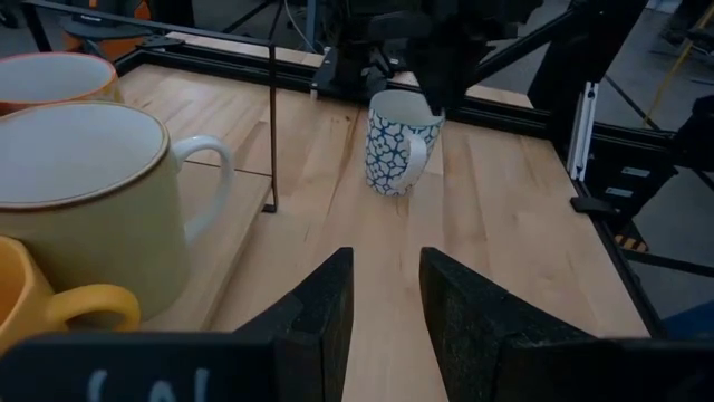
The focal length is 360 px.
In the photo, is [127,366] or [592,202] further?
[592,202]

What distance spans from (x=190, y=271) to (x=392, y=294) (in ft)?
0.579

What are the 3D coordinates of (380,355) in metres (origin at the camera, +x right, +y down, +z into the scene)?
(0.017, 0.124, 0.295)

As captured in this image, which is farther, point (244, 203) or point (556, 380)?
point (244, 203)

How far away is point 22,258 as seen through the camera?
156 millimetres

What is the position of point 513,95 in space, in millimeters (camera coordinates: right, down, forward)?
(322, -228, 750)

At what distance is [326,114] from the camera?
58.0 cm

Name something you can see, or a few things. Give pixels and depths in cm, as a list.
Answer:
- patterned mug [397,142]: 39.1 cm

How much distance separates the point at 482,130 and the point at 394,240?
1.075 ft

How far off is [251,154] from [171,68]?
0.962 feet

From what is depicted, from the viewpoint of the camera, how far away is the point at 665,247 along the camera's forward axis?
1.861 metres

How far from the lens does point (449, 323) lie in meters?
0.082

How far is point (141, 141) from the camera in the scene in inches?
7.84

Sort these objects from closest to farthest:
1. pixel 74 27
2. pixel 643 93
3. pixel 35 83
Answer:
pixel 35 83 → pixel 74 27 → pixel 643 93

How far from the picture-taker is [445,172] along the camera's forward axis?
50.6 cm

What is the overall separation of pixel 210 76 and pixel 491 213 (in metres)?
0.512

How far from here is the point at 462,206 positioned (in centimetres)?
45.6

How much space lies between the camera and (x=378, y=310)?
1.068ft
